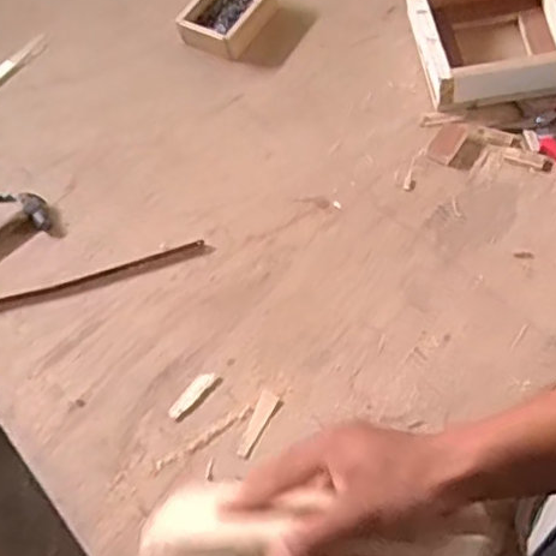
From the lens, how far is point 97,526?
0.726m

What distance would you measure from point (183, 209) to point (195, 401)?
9.90 inches

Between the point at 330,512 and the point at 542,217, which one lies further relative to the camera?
the point at 542,217

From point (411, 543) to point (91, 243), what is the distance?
0.588m

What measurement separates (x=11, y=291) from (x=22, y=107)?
30.5cm

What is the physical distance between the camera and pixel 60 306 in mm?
852

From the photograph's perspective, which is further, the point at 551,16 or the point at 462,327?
the point at 551,16

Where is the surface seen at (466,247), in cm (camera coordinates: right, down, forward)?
(21.8, -3.5, 79.8)

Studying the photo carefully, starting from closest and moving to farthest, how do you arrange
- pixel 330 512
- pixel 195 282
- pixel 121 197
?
1. pixel 330 512
2. pixel 195 282
3. pixel 121 197

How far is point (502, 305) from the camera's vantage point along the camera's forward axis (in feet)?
2.503

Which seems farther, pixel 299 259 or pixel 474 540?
pixel 299 259

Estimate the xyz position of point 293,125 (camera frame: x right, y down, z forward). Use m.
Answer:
(0.021, -0.200, 0.908)

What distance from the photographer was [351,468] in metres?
0.446

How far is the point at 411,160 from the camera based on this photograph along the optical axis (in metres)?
0.866

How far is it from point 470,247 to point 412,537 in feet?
1.406

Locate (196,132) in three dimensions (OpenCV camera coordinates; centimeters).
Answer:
(-10.9, -19.5, 93.5)

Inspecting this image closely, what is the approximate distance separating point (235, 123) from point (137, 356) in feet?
1.092

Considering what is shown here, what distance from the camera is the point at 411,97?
3.002 feet

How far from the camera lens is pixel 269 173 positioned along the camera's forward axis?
2.915 feet

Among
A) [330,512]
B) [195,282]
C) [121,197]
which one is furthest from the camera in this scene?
[121,197]

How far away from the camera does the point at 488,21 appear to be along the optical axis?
0.948 m

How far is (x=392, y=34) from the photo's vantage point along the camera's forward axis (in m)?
0.964

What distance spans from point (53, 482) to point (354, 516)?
429 millimetres
